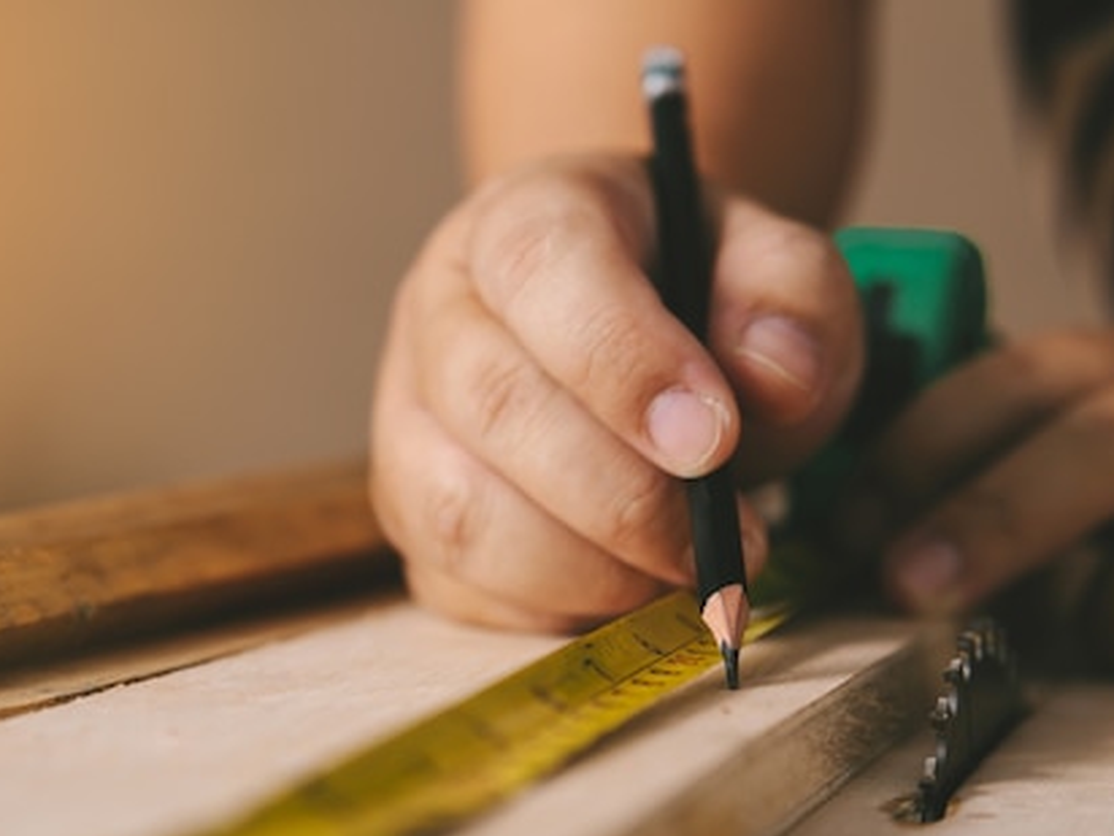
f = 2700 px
Q: Ranking the green tape measure case near (899, 342) and the black pencil near (693, 315) by distance from the camera, which comes out farther?
A: green tape measure case
Q: how far the black pencil near (693, 315) from the green tape measure case near (899, 342)
[centimetres] A rough figure will do. Leave out the unit.
A: 10
